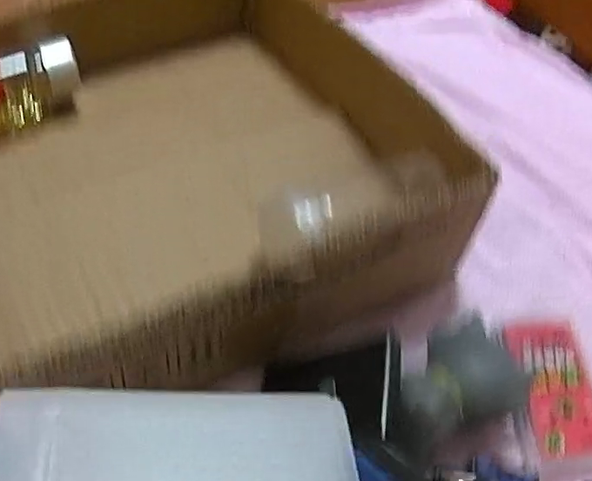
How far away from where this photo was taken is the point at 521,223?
0.391 meters

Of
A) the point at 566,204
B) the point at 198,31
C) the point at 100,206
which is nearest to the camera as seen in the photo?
the point at 100,206

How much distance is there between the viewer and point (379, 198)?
0.298 metres

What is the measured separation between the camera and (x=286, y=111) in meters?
0.406

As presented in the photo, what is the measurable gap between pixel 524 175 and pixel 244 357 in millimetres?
244

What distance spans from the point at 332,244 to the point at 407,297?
103 mm

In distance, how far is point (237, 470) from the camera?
11.6 centimetres

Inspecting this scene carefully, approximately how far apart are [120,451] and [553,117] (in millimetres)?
443

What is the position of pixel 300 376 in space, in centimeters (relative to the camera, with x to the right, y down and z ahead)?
(0.3, 5.9, 27.9)

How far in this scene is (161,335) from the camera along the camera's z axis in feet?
0.756

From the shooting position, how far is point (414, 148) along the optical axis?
347 mm

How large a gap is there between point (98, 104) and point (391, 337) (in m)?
0.241

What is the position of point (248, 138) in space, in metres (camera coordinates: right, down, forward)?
(-0.027, -0.061, 0.385)

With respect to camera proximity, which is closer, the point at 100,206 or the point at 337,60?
the point at 100,206

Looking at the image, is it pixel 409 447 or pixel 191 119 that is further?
pixel 191 119

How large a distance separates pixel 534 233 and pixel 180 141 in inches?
8.77

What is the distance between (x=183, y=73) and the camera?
0.421 meters

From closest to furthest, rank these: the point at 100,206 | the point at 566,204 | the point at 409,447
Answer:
the point at 409,447 < the point at 100,206 < the point at 566,204

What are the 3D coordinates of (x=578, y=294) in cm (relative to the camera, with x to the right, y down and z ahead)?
(17.0, 2.9, 36.1)

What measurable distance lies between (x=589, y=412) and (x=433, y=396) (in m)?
0.110

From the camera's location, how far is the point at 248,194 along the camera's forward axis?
0.353 meters

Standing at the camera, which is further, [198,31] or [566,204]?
[198,31]

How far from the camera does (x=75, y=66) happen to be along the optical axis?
1.187ft
